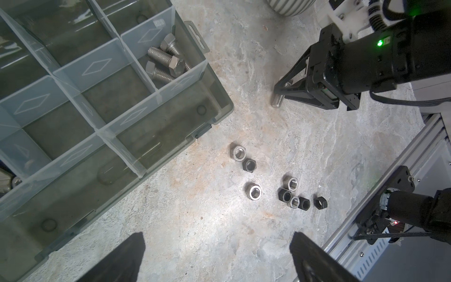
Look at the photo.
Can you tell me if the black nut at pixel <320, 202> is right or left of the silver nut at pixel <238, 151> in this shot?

right

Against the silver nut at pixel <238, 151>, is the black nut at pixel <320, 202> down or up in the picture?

down

